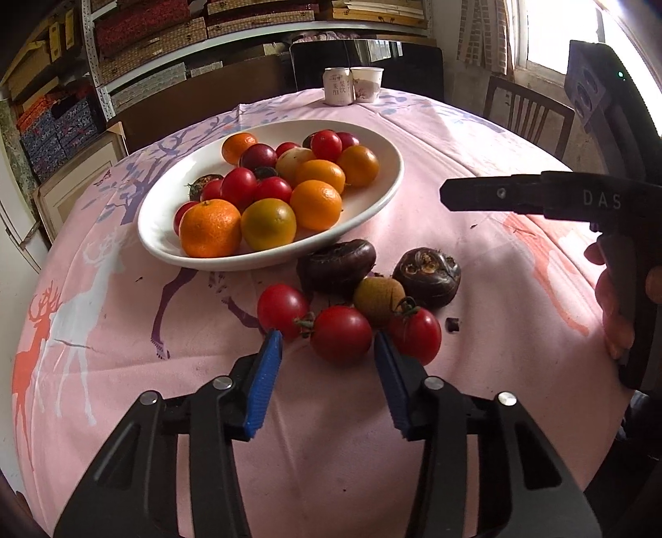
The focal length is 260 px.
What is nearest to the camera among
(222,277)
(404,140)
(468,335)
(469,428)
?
(469,428)

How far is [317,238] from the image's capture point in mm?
142

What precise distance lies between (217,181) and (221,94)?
3.643 feet

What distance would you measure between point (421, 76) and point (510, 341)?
1627 millimetres

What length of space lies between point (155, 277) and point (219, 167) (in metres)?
0.16

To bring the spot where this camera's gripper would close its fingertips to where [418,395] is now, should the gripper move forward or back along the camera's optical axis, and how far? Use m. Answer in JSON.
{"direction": "back", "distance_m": 0.058}

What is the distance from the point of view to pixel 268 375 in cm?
9.2

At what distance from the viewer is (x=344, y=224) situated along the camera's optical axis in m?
0.15

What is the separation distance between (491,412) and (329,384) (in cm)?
8.1

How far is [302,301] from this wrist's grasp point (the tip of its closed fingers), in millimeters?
24

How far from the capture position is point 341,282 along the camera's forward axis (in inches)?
5.43

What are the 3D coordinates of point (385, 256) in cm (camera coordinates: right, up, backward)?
(4.1, 1.1, -17.8)

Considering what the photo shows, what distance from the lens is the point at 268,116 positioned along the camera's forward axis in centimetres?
45.6

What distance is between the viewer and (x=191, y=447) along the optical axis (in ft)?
0.15

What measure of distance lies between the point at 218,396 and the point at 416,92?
5.482 ft

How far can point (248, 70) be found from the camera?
87.6 cm

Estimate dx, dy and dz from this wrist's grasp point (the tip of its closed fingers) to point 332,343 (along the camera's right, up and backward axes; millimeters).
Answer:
(3, 2, 15)

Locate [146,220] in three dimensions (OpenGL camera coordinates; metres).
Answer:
(-0.164, 0.047, -0.185)

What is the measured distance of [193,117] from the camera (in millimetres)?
914

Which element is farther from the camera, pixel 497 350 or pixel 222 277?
pixel 222 277

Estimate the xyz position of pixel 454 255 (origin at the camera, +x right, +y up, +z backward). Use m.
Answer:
(0.093, 0.013, -0.172)

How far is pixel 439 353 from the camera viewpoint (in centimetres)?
12.6

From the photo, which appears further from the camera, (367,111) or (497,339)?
(367,111)

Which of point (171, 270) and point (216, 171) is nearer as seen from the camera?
point (171, 270)

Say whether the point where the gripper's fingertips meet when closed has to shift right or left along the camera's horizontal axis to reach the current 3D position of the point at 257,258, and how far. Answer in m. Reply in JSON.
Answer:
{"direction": "left", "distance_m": 0.038}

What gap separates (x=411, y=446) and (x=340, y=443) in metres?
0.03

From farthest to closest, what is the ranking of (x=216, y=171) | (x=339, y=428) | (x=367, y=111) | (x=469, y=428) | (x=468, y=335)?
(x=367, y=111) > (x=216, y=171) > (x=468, y=335) > (x=339, y=428) > (x=469, y=428)
